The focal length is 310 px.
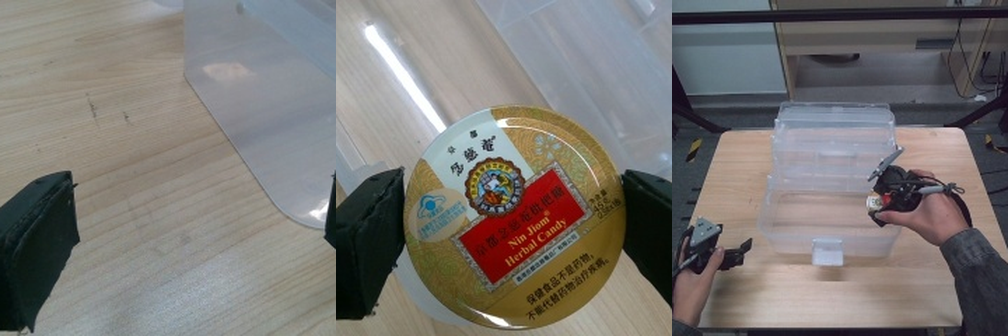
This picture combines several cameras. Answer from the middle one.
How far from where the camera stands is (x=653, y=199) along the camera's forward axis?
80mm

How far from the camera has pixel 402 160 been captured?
0.250 metres

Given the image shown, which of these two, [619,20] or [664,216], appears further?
[619,20]

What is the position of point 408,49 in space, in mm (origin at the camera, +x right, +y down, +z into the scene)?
(-87, -107, 270)

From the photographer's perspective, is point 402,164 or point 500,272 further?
point 402,164

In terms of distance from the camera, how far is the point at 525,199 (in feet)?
0.281

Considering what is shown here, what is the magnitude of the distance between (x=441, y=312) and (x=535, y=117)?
0.121 metres

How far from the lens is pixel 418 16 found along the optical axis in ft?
0.912

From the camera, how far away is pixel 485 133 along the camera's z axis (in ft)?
0.281

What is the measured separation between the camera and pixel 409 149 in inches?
9.98

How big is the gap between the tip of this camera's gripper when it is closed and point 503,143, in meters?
0.030

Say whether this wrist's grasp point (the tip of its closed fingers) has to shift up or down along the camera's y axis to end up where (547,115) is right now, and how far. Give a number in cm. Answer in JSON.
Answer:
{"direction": "up", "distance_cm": 2.1}

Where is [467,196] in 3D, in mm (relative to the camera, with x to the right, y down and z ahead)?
(-10, 8, 84)

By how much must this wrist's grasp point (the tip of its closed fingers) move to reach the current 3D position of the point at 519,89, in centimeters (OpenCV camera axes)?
(1.3, -8.0, 17.2)

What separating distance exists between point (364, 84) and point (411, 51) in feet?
0.169

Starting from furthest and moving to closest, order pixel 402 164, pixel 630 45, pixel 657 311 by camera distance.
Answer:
pixel 630 45 > pixel 657 311 > pixel 402 164

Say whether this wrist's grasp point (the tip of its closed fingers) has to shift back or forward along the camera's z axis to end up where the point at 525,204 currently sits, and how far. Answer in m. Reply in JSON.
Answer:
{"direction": "back", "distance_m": 0.027}

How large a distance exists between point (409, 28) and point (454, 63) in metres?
0.053

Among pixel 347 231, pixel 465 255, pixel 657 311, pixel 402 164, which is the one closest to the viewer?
pixel 347 231

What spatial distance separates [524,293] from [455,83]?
0.224 m

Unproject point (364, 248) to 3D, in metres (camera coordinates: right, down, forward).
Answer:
(-0.031, 0.018, 0.066)

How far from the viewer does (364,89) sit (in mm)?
255

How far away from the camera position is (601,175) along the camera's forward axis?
89 mm

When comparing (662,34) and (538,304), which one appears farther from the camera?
(662,34)

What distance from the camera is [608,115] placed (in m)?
0.299

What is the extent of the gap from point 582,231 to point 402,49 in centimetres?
24.8
